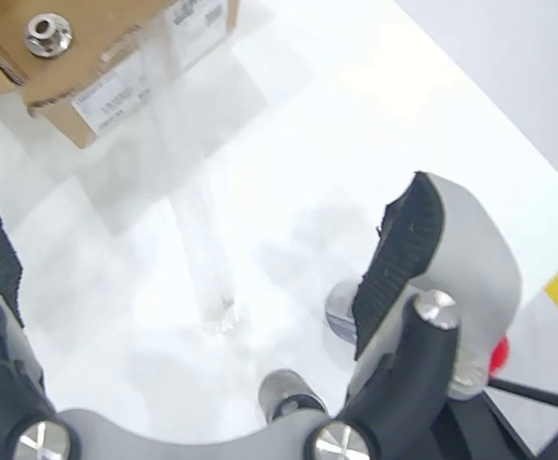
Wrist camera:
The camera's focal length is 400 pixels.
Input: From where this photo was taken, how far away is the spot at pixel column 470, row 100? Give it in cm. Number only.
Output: 48.6
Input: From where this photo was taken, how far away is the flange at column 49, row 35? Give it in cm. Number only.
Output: 38.5
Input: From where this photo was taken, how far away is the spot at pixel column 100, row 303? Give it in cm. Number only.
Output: 40.4
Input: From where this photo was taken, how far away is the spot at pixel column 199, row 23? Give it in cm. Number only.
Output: 36.3
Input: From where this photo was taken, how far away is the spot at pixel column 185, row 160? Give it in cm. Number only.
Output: 43.1
